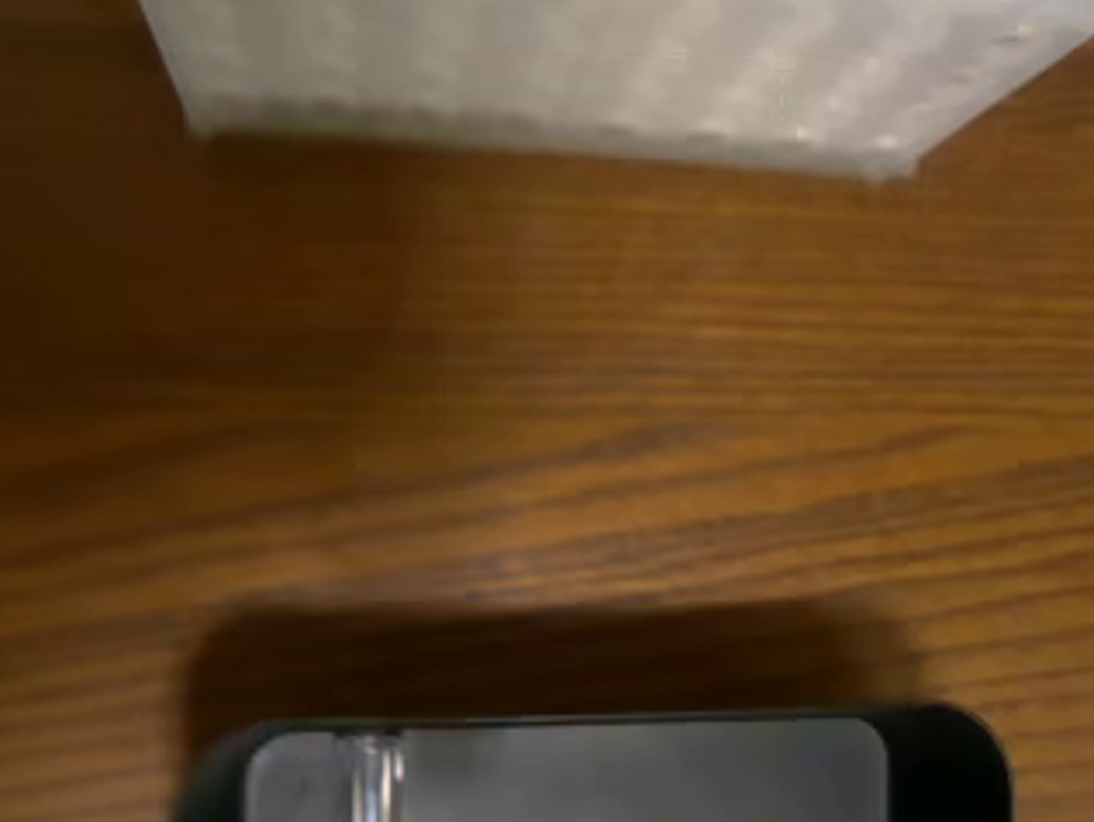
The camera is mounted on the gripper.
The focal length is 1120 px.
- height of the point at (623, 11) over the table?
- Its height is 67 mm.
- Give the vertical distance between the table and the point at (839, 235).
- Its height is 0 mm.
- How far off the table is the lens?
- It's 276 mm up.
